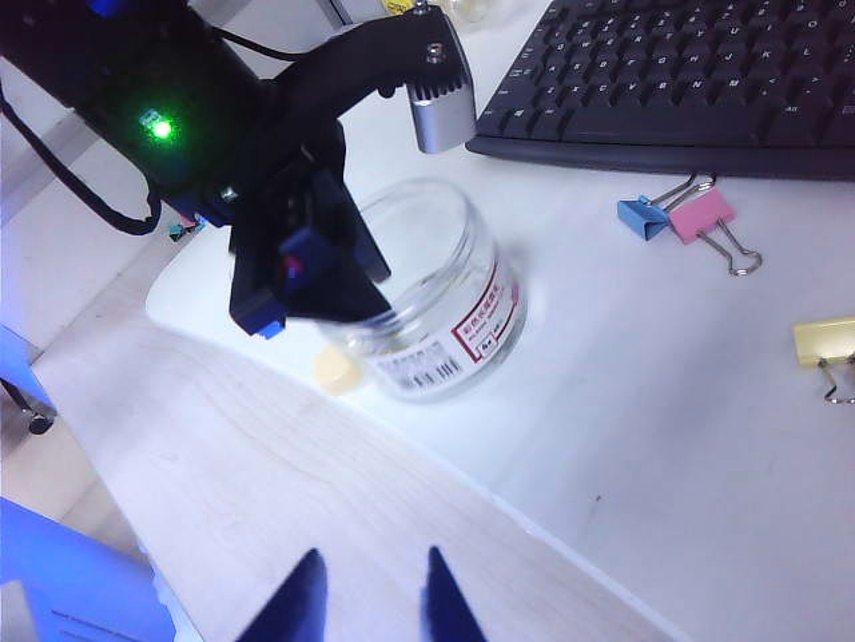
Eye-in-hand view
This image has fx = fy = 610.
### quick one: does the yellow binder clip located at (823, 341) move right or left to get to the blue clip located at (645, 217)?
left

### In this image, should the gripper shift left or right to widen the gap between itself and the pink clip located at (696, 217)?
left

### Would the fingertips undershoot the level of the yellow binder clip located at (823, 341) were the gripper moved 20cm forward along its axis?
Nope.

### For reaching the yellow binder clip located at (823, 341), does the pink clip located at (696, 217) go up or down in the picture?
down

